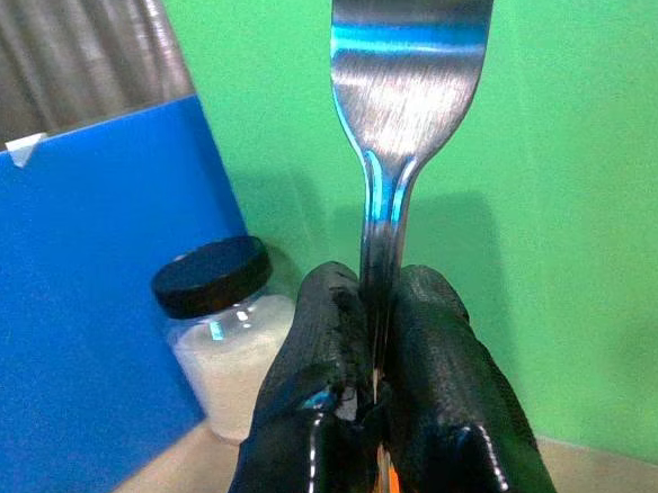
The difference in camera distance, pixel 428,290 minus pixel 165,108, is -0.337 m.
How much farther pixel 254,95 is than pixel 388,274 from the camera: 0.244 m.
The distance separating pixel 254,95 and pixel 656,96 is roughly 0.247 m.
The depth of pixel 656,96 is 0.184 m.
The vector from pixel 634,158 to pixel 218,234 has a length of 0.355 m.
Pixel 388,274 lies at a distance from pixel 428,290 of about 0.008 m.
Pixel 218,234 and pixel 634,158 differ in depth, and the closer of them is pixel 634,158.
